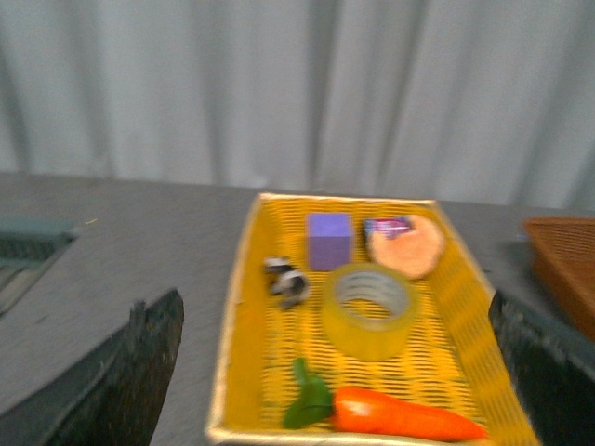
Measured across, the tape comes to 3.9 in.
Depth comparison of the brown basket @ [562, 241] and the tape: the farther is the brown basket.
